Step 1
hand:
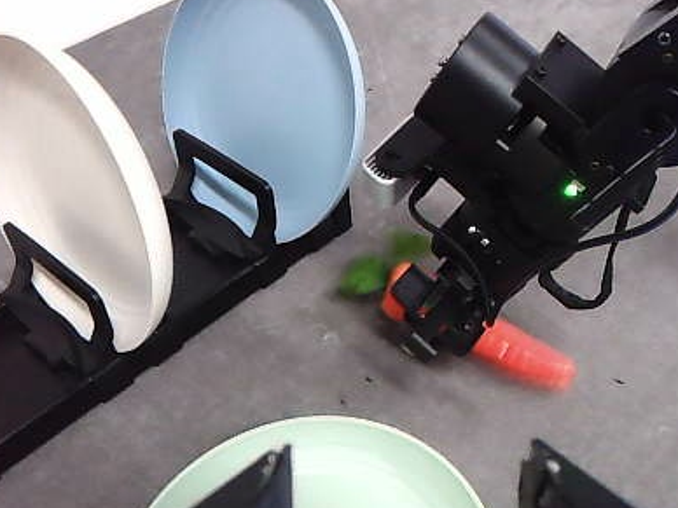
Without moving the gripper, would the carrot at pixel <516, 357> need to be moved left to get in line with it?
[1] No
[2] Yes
[2] Yes
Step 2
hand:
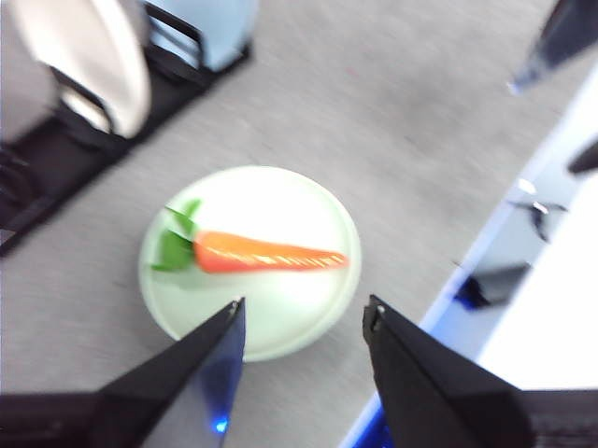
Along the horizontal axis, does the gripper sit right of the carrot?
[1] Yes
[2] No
[1] Yes
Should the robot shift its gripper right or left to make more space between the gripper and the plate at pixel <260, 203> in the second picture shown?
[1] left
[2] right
[2] right
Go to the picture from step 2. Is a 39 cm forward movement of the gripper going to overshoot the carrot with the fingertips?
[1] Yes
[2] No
[1] Yes
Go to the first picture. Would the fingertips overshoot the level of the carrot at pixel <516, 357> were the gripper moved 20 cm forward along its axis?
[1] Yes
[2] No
[2] No
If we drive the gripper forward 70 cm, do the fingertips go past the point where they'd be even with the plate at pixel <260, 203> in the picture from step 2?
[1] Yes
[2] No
[1] Yes
